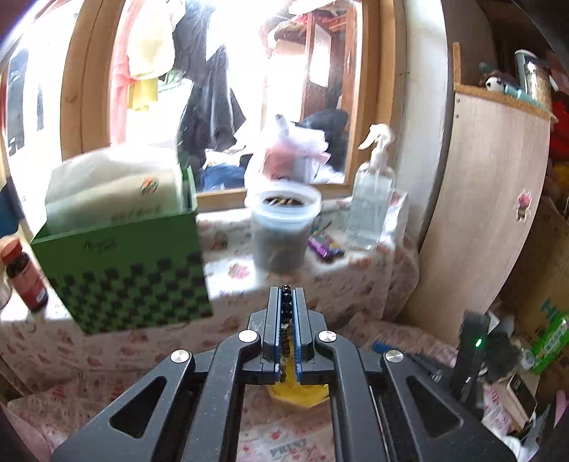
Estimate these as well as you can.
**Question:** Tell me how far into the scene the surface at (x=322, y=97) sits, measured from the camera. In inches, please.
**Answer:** 29.4 in

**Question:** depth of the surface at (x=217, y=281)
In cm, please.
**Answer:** 26.8 cm

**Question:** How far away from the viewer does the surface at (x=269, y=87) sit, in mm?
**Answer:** 638 mm

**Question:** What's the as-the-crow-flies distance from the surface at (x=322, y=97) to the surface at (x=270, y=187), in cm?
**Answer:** 71.5 cm

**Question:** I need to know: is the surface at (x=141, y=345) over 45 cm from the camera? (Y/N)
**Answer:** N

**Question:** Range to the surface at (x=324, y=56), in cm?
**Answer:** 65.4 cm

